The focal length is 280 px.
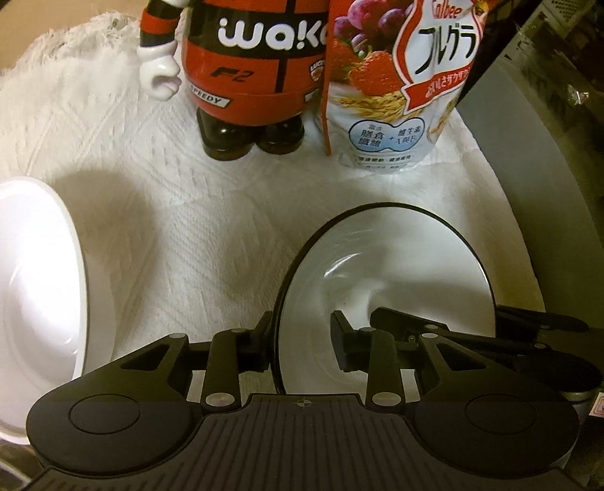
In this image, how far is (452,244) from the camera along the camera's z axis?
156 millimetres

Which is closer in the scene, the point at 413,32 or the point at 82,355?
the point at 82,355

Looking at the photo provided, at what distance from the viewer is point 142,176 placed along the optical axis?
0.640 ft

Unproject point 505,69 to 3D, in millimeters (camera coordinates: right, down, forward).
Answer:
(214, -188, 191)

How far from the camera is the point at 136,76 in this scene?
17.8cm

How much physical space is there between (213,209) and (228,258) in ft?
0.13

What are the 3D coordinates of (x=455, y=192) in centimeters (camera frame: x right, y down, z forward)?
(16.1, -5.8, 26.1)

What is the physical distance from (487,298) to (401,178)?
0.14m

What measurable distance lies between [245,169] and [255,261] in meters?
0.08

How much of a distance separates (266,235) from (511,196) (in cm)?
25.1

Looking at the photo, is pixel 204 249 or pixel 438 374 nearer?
pixel 438 374

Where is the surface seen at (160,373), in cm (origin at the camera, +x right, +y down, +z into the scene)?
(-3.9, 3.5, 6.6)

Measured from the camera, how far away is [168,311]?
17.4cm

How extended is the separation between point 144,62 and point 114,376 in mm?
161

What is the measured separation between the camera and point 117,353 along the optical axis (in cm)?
15.5

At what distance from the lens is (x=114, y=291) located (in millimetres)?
168

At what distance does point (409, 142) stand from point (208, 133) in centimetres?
16.2

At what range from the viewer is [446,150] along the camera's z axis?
275mm

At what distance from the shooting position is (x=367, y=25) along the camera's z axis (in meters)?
0.10

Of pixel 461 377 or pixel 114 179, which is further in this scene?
pixel 114 179

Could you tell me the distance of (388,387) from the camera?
64 millimetres

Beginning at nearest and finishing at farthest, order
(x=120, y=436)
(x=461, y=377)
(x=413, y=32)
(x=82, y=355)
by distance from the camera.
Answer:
(x=120, y=436), (x=461, y=377), (x=82, y=355), (x=413, y=32)

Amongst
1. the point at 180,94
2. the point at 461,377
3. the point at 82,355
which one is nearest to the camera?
the point at 461,377
